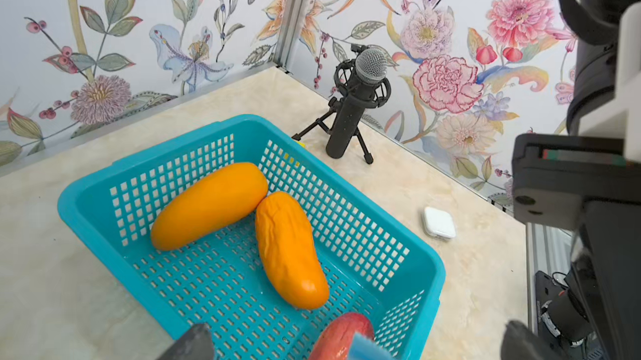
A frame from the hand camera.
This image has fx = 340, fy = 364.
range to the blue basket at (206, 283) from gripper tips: 14.1 inches
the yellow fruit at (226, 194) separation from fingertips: 14.0 inches
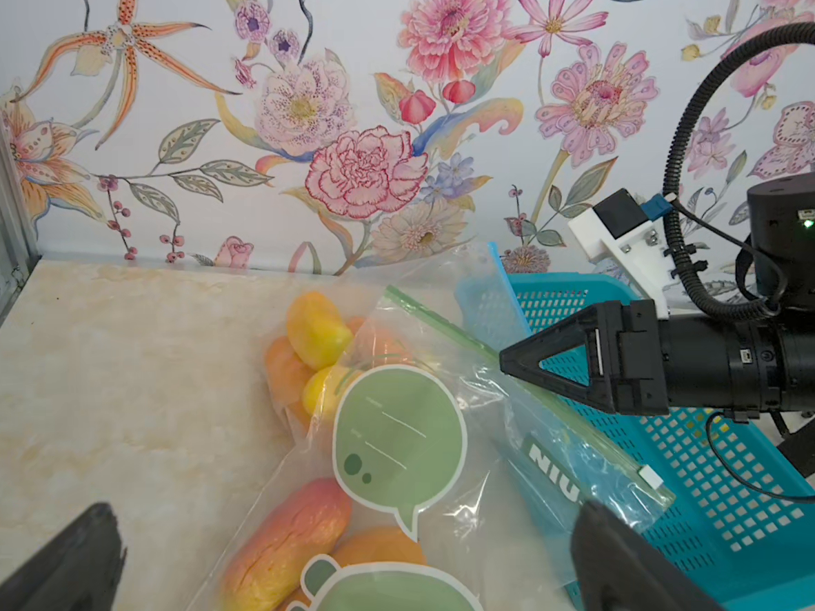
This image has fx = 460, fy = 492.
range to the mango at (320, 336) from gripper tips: 13.3 inches
